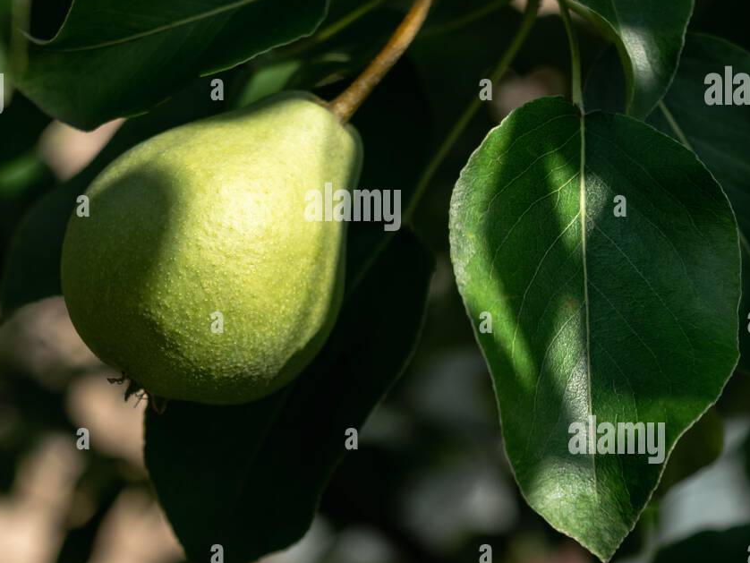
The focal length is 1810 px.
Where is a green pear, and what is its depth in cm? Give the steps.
Pixel: (216, 251)
Edges: (123, 371), (325, 108)
Apparent size = sqrt((325 - 123)^2 + (371 - 108)^2) = 332 px
Physical size ≈ 5.6 cm
Depth = focal length * physical size / apparent size = 1810 * 5.6 / 332 = 30.5 cm
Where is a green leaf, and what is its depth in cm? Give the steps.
Pixel: (593, 301)
Edges: (580, 112), (608, 559)
Apparent size = sqrt((608 - 580)^2 + (559 - 112)^2) = 448 px
Physical size ≈ 7.5 cm
Depth = focal length * physical size / apparent size = 1810 * 7.5 / 448 = 30.3 cm
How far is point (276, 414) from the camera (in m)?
0.369
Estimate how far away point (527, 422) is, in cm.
29.3
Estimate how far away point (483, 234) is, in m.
0.300
